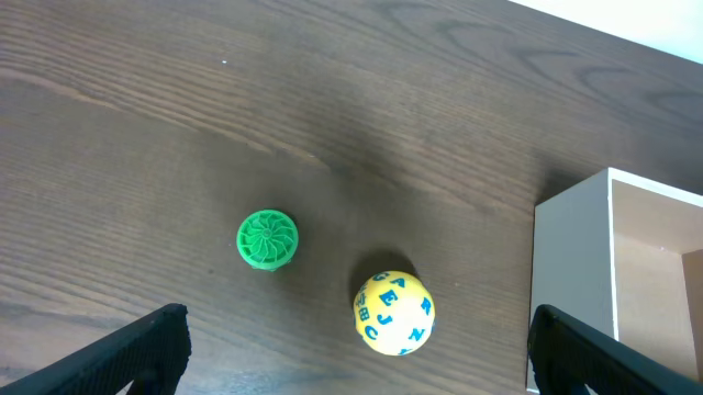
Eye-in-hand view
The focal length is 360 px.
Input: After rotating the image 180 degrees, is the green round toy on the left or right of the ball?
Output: right
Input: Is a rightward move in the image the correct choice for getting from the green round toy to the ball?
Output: yes
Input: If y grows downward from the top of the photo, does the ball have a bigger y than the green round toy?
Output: yes
